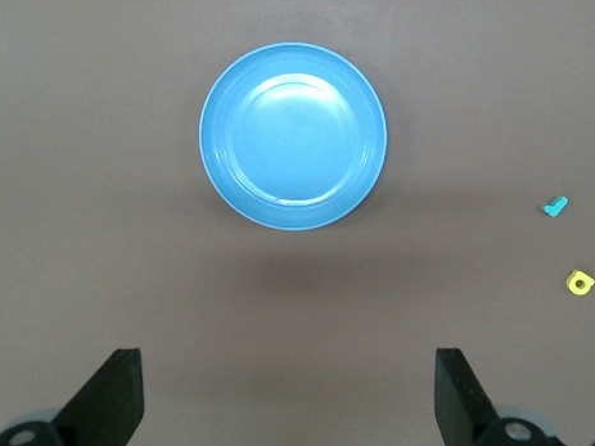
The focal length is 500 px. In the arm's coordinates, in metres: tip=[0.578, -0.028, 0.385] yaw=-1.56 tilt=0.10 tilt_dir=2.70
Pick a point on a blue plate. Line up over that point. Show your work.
Blue plate: at (292, 136)
Where the gripper would land: (327, 167)
Gap right in the image ≈ -0.037 m
Gap up in the image ≈ 0.033 m
Image right, in the arm's axes = (cos(yaw), sin(yaw)) = (cos(-1.56), sin(-1.56)) = (0.011, -1.000)
Image up, in the arm's axes = (-sin(yaw), cos(yaw)) = (1.000, 0.011)
Move = gap right × image right + gap up × image up = -0.037 × (0.011, -1.000) + 0.033 × (1.000, 0.011) = (0.033, 0.037) m
New position = tip + move = (0.578, -0.028) + (0.033, 0.037) = (0.611, 0.009) m
Length of the move = √(0.033² + 0.037²) = 0.050 m
Lined up to begin with (within 0.02 m)? 0.050 ≥ 0.02, so no
